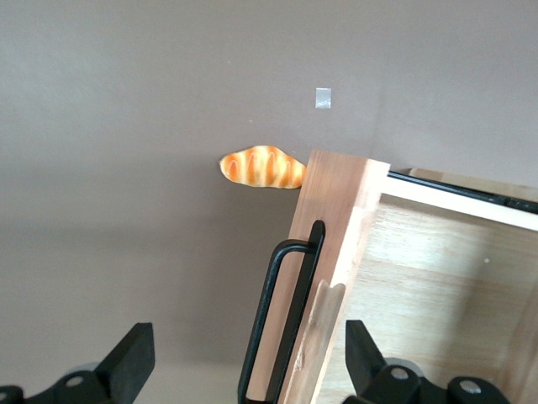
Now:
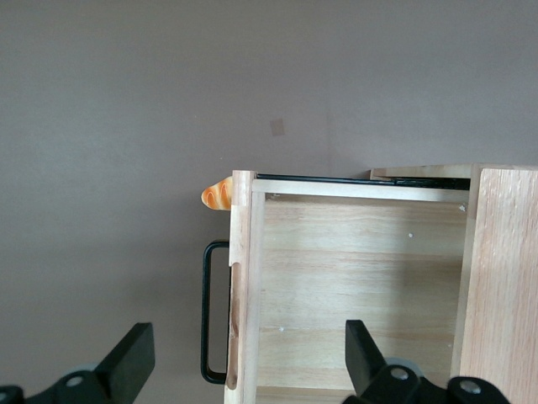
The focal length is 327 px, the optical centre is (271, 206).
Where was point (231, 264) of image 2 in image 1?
[332, 285]
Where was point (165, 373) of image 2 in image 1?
hidden
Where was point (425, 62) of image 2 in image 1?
[494, 61]
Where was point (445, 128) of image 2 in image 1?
[493, 138]
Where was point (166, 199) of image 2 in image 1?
[173, 158]
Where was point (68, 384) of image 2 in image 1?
on the gripper
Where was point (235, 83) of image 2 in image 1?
[285, 32]
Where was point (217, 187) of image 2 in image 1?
[243, 155]
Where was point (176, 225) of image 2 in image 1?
[180, 193]
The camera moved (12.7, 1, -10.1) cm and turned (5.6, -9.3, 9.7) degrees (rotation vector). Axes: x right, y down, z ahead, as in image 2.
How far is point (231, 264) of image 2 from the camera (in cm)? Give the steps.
Same point in image 1: (332, 285)
Lens distortion: small
Without the rotation = (332, 285) rotated by (-5.6, 9.3, -9.7) degrees = (408, 307)
Parallax in x = 408 - 231 = 177 px
Pixels from centre = 408 - 271 = 137 px
Depth = (focal length * move right - pixels from centre * move ahead) / parallax = (327 * 12.7 - 137 * (-10.1)) / 177 = (4152.9 - (-1383.7)) / 177 = 5536.6 / 177 = 31.3 cm
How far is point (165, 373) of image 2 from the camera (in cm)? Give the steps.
Same point in image 1: hidden, so can't triangulate
Depth: about 65.2 cm
